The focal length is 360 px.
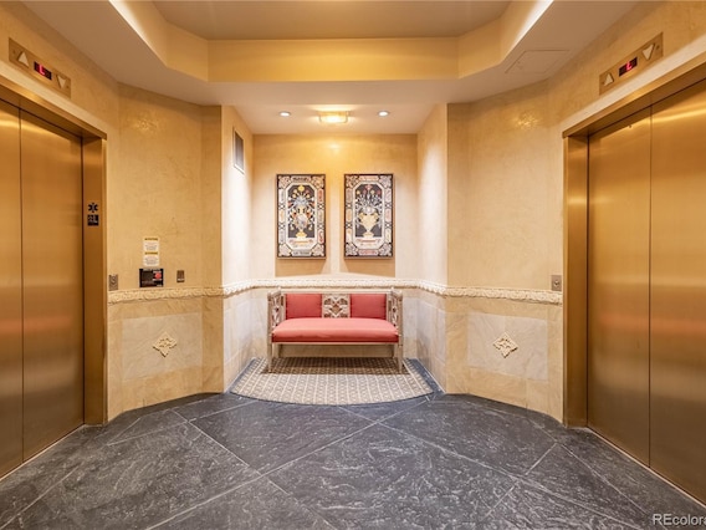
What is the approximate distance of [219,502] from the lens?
2.18m

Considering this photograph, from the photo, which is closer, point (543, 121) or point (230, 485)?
point (230, 485)

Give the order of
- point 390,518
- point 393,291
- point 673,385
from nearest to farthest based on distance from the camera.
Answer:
point 390,518
point 673,385
point 393,291

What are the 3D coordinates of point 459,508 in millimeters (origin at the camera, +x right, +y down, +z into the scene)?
(625, 1443, 2198)

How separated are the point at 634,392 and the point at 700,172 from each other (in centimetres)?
159

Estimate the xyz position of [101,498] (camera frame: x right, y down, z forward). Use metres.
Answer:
(-1.56, 1.44, 2.18)

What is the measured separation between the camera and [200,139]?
3.90m

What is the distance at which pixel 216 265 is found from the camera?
390cm

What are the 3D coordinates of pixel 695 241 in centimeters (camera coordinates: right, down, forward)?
(210, -14, 235)

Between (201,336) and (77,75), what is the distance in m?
2.60

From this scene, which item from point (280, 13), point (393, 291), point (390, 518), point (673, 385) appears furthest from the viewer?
point (393, 291)

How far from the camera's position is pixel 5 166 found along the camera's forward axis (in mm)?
2372

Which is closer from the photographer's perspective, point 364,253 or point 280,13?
point 280,13

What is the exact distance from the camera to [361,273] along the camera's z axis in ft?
18.1

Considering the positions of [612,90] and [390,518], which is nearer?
[390,518]

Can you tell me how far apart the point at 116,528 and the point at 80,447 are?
1.19 meters

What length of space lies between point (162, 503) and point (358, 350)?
11.1 ft

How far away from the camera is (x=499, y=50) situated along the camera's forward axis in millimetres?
3219

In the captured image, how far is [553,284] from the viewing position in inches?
134

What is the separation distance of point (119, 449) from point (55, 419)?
2.09 feet

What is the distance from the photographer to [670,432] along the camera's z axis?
2533 mm

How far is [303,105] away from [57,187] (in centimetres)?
255

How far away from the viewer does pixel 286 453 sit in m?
2.76
